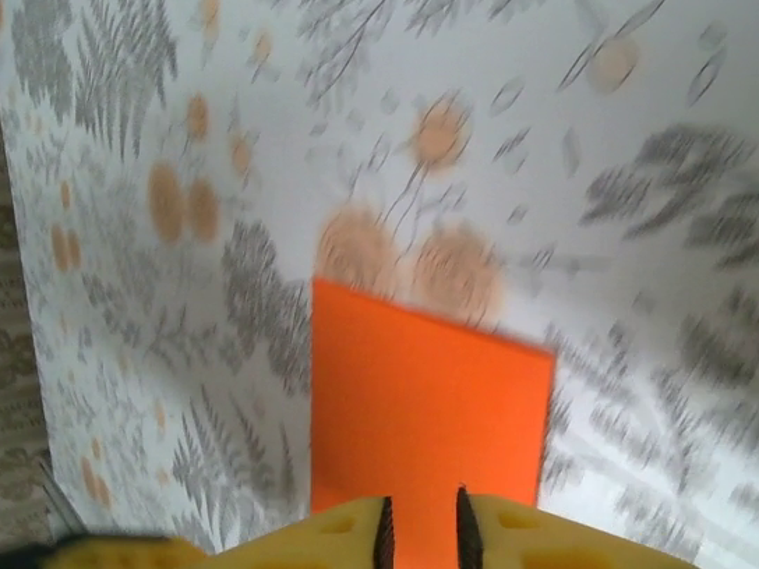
The distance from the fingertips to the orange paper sheet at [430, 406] is 6.9 cm.
